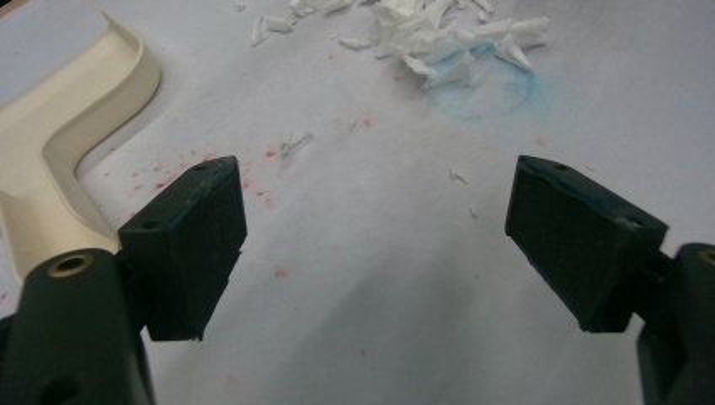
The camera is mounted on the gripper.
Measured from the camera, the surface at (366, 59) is 18.4 cm away.
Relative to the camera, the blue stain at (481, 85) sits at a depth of 15.9 cm.
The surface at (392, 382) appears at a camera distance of 10.8 cm.
